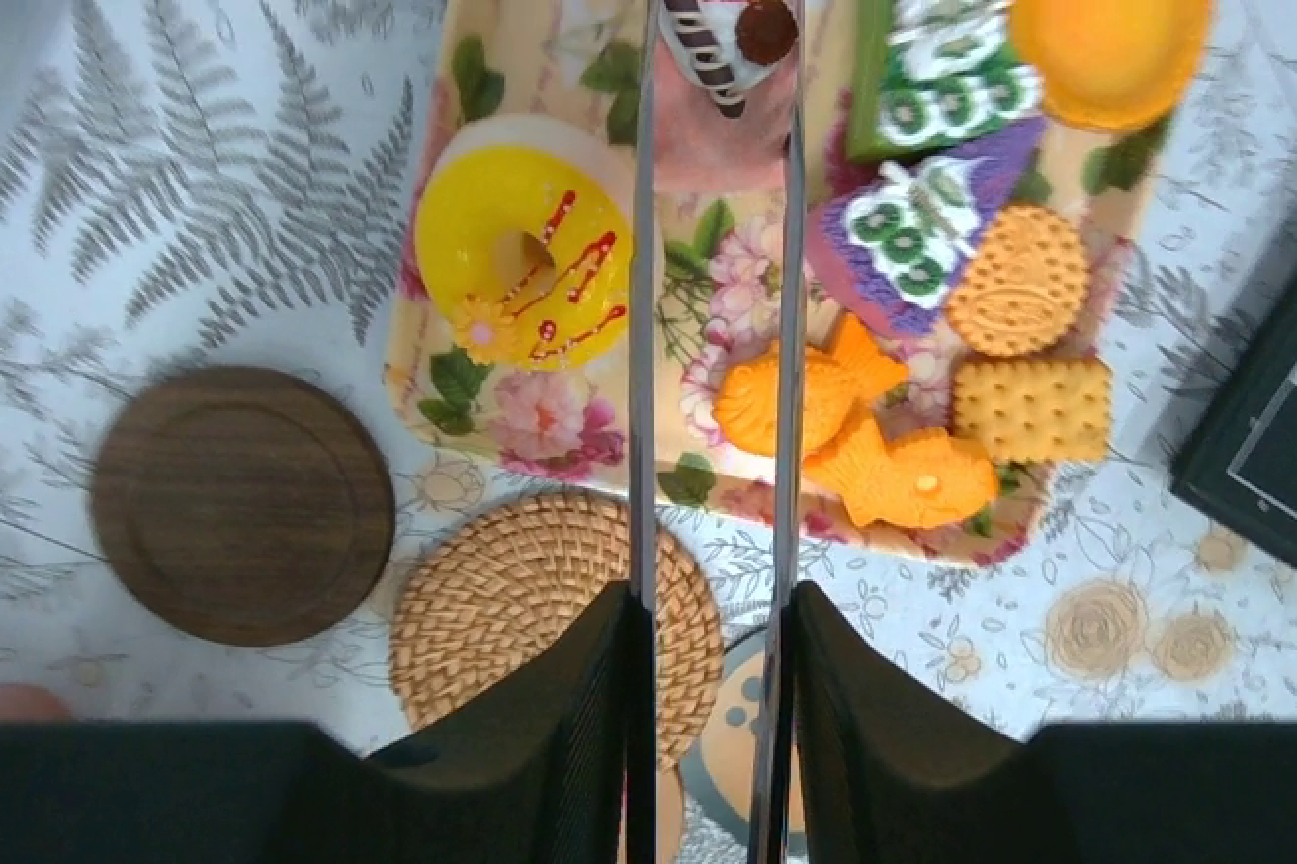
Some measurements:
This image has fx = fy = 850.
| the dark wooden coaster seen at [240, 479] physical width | 89 mm |
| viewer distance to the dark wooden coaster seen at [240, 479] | 258 mm |
